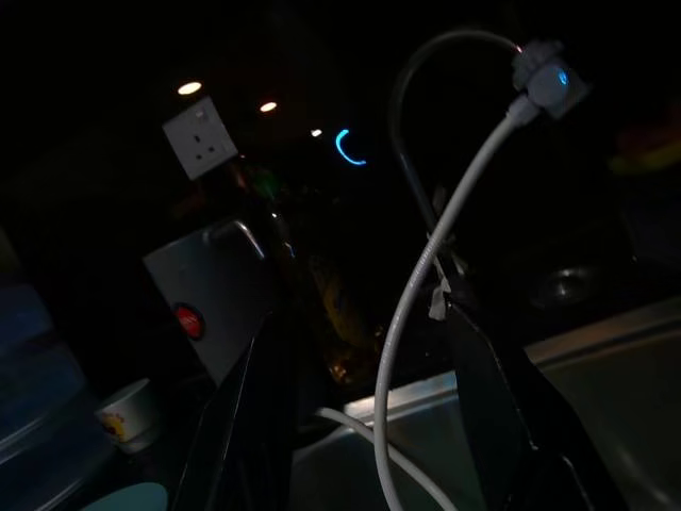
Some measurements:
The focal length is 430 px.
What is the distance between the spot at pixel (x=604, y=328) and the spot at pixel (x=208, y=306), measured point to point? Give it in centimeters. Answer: 38.8
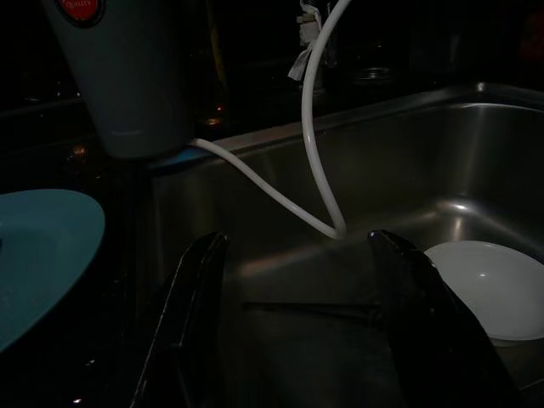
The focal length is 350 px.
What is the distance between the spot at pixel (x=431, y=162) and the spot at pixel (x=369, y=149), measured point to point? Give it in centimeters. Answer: 11.6
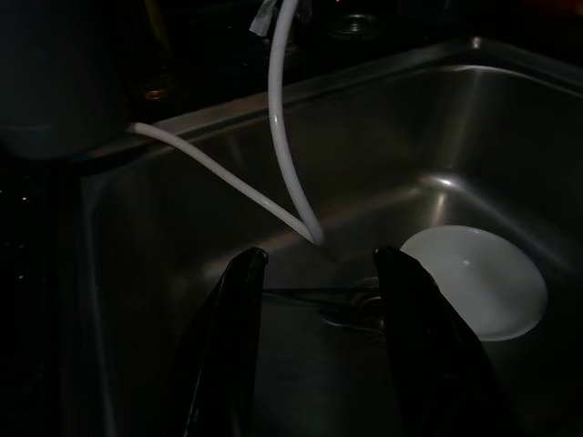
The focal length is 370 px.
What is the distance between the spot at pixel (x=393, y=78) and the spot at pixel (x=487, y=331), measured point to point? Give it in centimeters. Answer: 30.8
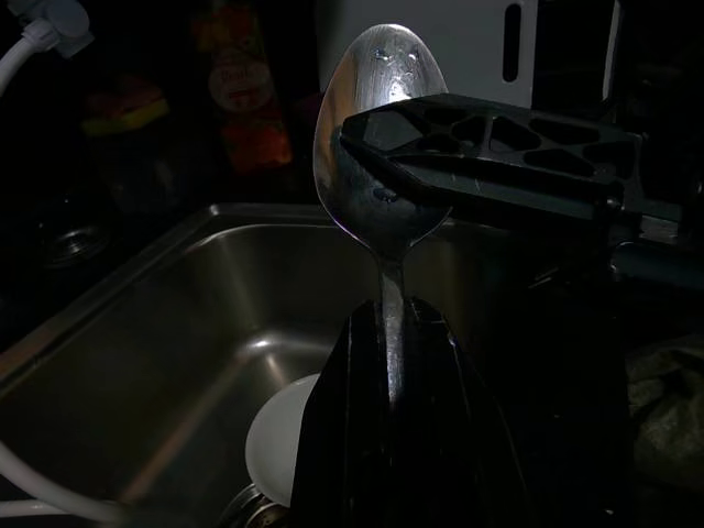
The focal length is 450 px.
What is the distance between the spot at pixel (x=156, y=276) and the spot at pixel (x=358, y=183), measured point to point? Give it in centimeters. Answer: 41.8
